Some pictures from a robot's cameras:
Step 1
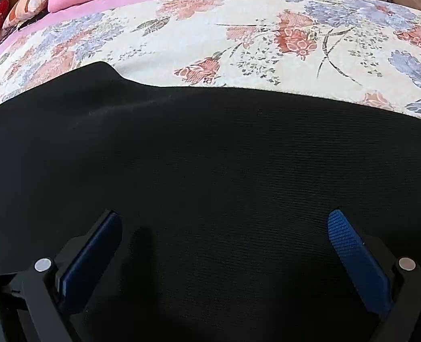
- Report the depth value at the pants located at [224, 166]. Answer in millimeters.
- about 131 millimetres
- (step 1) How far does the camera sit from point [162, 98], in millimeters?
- about 165 millimetres
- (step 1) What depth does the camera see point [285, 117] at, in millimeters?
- about 134 millimetres
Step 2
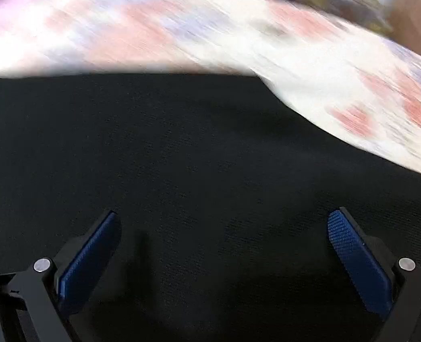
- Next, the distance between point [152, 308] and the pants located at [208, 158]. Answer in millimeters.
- about 94 millimetres
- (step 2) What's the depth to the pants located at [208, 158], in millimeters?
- about 152 millimetres
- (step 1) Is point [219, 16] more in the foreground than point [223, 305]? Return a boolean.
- false
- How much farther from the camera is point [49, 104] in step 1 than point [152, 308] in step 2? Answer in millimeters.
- 87 millimetres
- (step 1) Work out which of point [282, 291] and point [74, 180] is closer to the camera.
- point [282, 291]
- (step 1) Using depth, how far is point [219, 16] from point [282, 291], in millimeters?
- about 306 millimetres
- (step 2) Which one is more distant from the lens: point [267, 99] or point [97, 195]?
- point [267, 99]
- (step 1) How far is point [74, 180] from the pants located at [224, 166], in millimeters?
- about 100 millimetres
